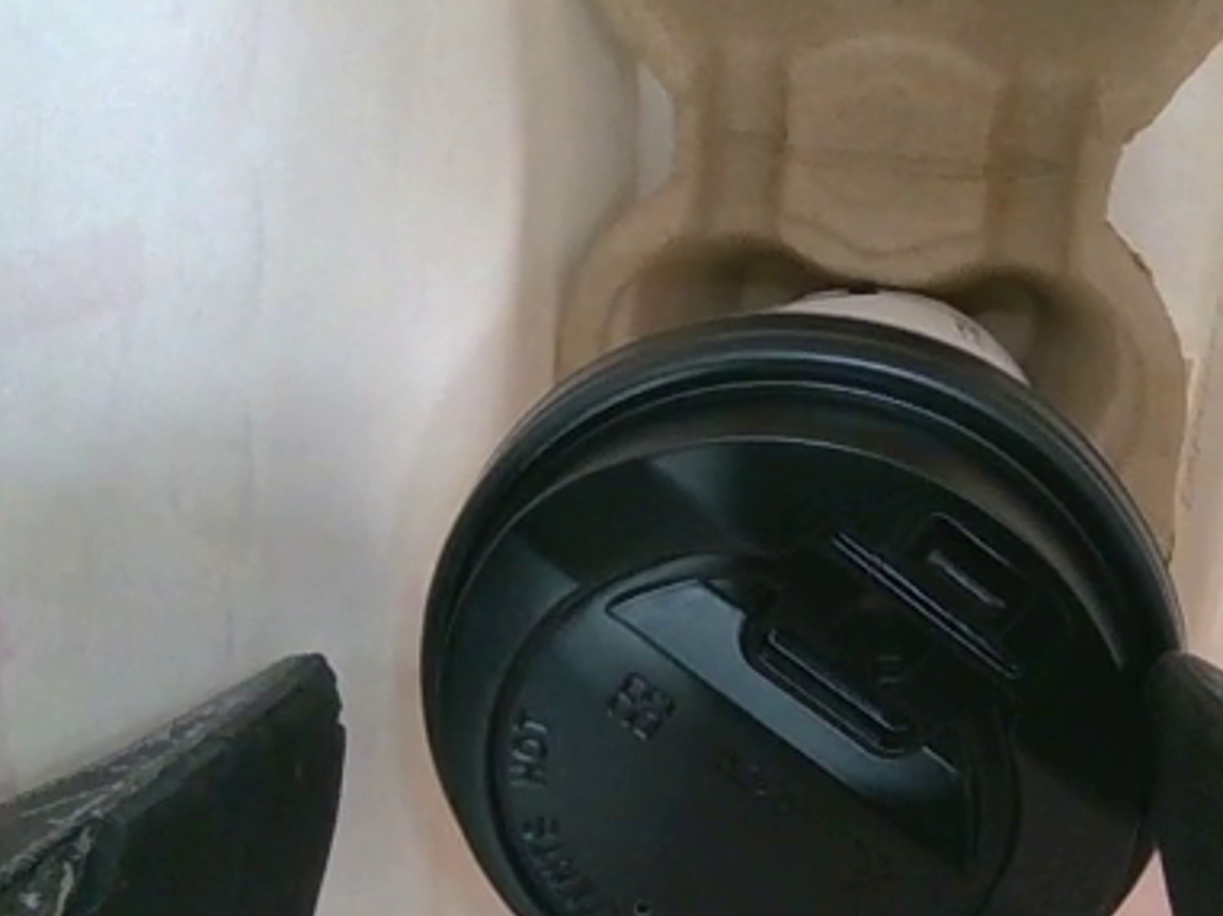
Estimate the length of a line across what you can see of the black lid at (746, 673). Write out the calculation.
Physical span ≈ 7.4 cm
Edges: (428, 630), (1145, 727)
Span in the image = √((1145 − 428)² + (727 − 630)²) = 724 px
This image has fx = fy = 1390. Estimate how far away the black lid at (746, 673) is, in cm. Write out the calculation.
Distance = focal length × physical span ÷ span in the image = 1390 × 7.4 ÷ 724 = 14.2 cm
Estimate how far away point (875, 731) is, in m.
0.140
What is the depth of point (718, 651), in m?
0.137
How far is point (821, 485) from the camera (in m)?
0.132
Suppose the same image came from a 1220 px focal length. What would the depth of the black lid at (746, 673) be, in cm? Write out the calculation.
Distance = focal length × physical span ÷ span in the image = 1220 × 7.4 ÷ 724 = 12.5 cm
